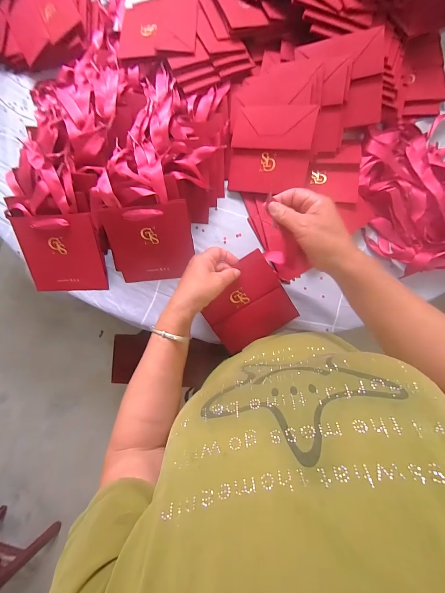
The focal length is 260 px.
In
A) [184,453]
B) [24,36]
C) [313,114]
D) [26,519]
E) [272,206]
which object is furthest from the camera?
[26,519]

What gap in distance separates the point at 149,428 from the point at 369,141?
59.2cm

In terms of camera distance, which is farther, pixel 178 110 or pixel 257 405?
pixel 178 110

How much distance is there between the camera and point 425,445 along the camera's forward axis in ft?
0.575

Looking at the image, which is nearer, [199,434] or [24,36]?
[199,434]

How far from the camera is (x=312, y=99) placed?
0.442m

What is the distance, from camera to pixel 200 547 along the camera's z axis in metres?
0.165

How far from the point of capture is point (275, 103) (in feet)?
1.480

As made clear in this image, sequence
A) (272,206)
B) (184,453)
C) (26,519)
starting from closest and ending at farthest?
(184,453), (272,206), (26,519)

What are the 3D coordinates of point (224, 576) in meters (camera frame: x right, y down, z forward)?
(0.001, 0.159, 0.149)

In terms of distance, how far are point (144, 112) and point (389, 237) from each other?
49.2 centimetres

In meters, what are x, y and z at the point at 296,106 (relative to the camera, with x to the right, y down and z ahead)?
(0.124, -0.318, 0.440)

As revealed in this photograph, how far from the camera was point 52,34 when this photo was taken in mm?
529

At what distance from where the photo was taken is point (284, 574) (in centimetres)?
14.2

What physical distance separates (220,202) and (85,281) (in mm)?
301

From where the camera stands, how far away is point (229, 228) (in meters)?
0.505

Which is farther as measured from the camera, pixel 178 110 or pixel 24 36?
pixel 24 36

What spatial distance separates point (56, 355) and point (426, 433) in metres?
1.631

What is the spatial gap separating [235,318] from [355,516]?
29.3 cm

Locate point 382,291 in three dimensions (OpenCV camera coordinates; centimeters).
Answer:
(18.2, -0.6, 29.9)

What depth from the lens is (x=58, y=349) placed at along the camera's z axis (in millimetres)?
1425

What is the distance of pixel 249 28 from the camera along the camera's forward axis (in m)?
0.477

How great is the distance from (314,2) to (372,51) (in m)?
0.128
